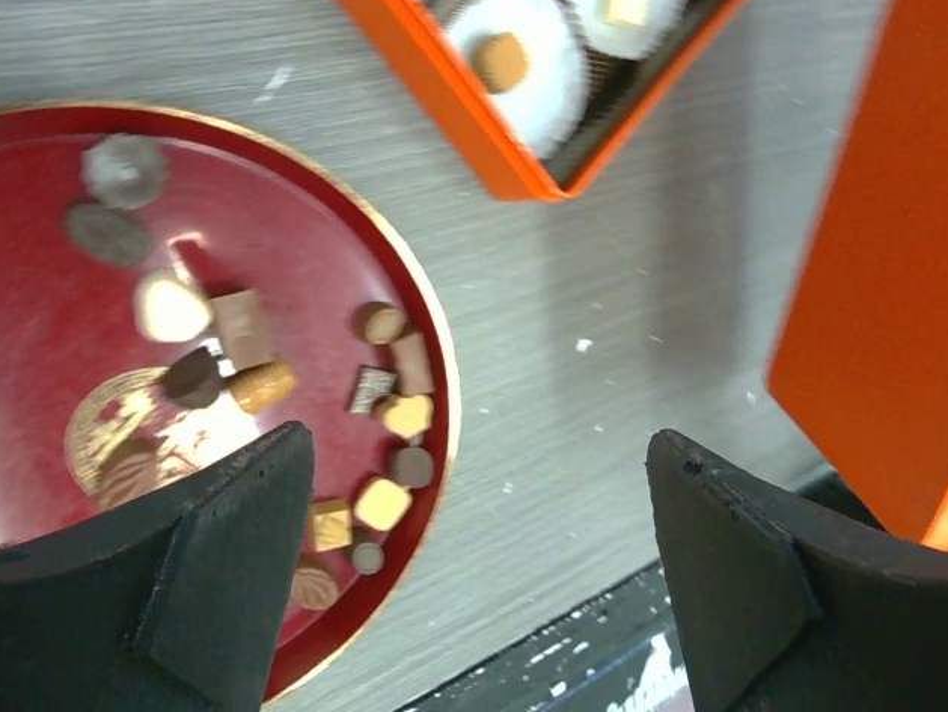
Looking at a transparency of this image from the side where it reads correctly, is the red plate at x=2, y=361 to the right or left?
Left.

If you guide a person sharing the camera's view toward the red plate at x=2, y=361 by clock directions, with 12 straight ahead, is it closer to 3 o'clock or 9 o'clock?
9 o'clock.

